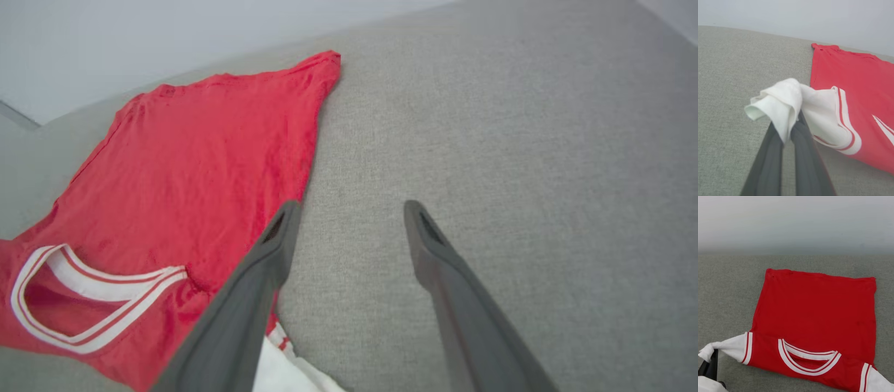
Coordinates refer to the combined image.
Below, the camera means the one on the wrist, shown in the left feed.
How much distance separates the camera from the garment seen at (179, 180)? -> 0.272 m
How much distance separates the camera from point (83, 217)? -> 0.285 m
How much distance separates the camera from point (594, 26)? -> 0.261 m
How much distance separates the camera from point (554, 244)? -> 0.167 m
